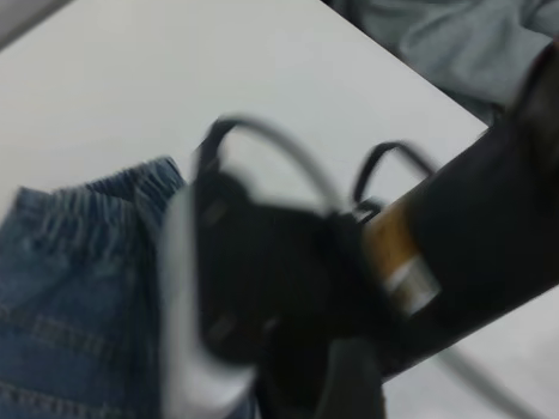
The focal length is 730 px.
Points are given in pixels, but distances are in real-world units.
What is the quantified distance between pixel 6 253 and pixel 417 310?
0.324 metres

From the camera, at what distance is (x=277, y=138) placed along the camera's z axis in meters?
0.645

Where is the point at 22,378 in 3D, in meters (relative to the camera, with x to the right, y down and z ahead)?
(-0.161, 0.106, 0.462)

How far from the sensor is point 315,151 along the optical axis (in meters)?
0.652

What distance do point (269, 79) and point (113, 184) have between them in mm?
201

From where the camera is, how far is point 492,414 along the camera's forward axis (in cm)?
55.9

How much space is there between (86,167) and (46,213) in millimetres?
63

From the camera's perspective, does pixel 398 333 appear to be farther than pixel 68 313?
No

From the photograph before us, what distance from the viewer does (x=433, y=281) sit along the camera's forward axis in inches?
11.20

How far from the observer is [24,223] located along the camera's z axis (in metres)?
0.520

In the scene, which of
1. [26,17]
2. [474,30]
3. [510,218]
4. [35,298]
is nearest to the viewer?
[510,218]

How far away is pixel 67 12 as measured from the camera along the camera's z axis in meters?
0.660

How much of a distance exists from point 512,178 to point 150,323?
31.4 cm

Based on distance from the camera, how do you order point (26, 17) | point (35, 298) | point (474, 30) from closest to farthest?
1. point (35, 298)
2. point (26, 17)
3. point (474, 30)

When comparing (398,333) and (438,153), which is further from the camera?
(438,153)

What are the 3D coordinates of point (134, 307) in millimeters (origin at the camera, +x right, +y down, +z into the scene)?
(-100, 68, 508)

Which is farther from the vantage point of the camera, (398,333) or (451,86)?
(451,86)

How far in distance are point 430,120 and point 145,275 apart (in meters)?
0.338

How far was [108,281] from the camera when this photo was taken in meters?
0.512

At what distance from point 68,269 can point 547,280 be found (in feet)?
1.124

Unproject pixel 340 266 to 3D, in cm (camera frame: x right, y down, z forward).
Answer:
(2.5, 2.3, 29.5)

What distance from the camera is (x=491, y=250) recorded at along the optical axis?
0.881ft

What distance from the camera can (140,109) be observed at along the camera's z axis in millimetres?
622
